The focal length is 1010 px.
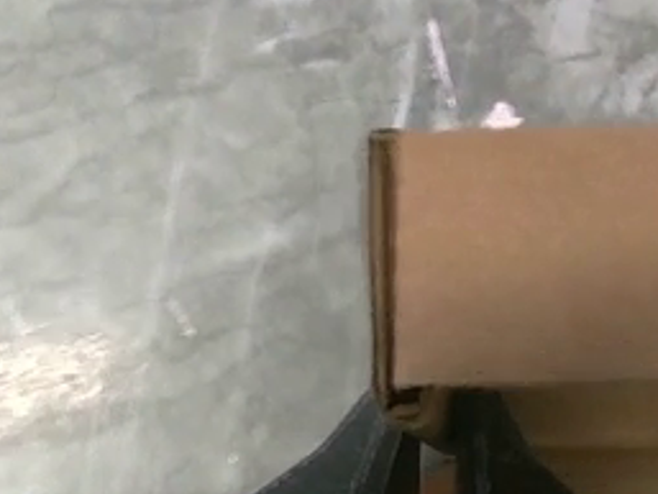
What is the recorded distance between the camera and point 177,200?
169mm

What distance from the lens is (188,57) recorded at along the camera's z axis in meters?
0.175

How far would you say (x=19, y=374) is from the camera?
0.161 m

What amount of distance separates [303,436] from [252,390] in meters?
0.011

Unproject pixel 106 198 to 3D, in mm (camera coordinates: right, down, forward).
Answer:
(-35, -8, 168)

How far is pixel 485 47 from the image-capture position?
0.181 meters

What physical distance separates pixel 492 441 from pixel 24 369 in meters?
0.082

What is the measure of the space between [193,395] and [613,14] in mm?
103

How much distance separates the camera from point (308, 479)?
10.1 cm

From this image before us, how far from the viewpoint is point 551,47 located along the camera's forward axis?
18.2 centimetres

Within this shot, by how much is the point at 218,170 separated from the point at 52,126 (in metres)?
0.027

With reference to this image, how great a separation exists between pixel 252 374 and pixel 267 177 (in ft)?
0.108

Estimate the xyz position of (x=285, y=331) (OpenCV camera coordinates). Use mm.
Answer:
(-7, 14, 166)

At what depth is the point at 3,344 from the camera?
0.162 metres

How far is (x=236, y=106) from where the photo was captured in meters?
0.174

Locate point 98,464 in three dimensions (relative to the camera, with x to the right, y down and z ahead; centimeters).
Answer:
(-3.5, 3.4, 15.9)

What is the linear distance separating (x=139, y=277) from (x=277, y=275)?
0.022 metres

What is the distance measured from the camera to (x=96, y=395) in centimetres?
16.2
